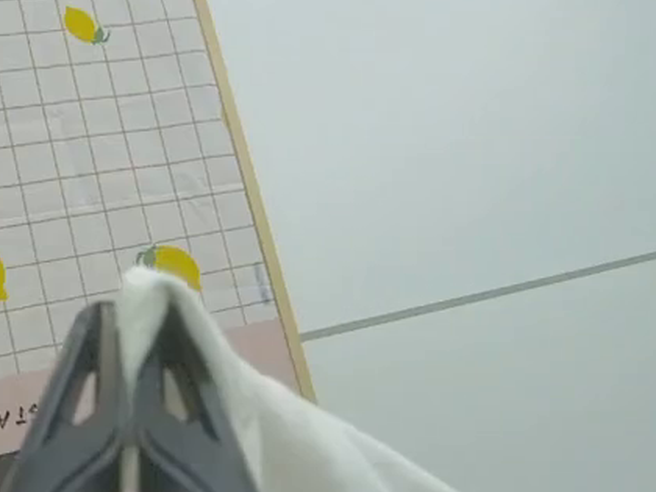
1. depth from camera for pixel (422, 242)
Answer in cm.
Around 130.6cm.
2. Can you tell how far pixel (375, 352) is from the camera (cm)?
Around 122.3cm.
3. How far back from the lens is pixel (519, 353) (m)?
Around 1.362m.
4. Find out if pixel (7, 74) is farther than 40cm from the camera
Yep.
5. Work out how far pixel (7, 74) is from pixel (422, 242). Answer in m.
Around 0.767m.
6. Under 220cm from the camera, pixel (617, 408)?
Yep.
